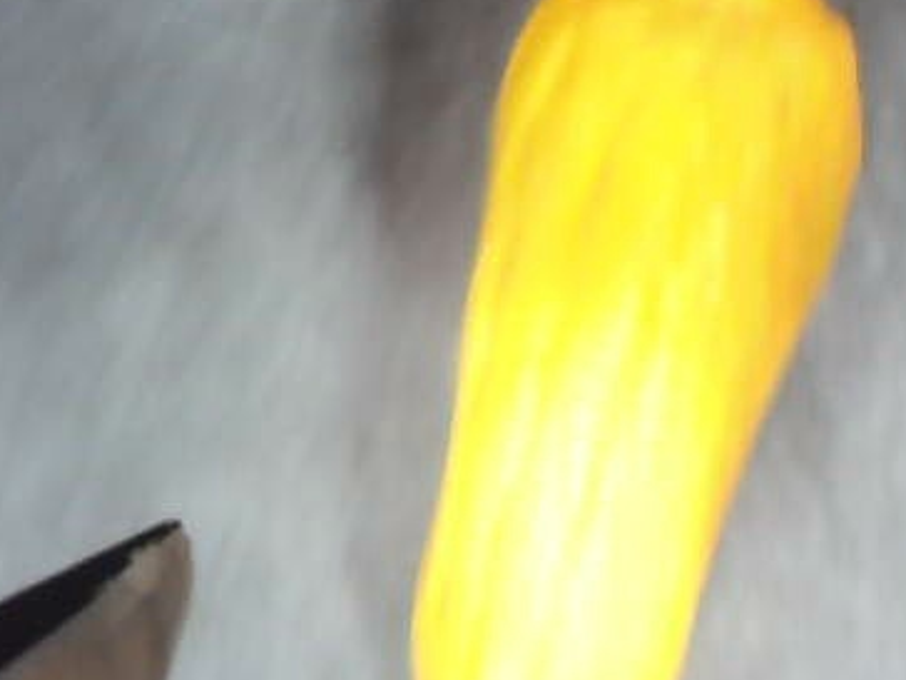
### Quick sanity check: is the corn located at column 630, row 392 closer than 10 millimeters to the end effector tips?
No

